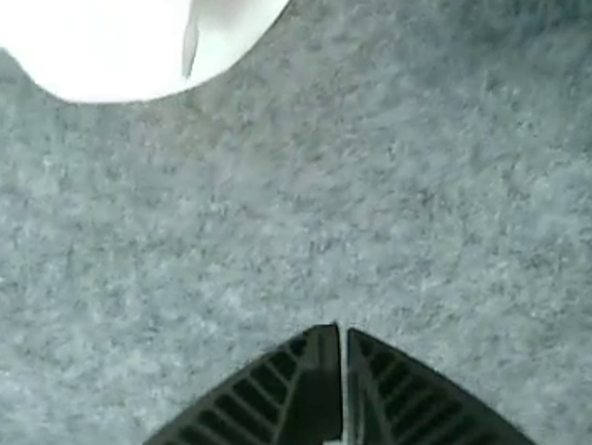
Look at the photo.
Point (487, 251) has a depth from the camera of 199 mm.
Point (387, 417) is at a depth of 105 mm.
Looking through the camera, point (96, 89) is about 195 mm away.
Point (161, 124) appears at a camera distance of 206 mm.
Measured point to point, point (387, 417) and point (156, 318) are 133 mm apart.
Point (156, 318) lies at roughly 228 mm from the camera.
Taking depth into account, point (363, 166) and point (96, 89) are 70 mm apart.
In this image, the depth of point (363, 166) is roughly 198 mm.
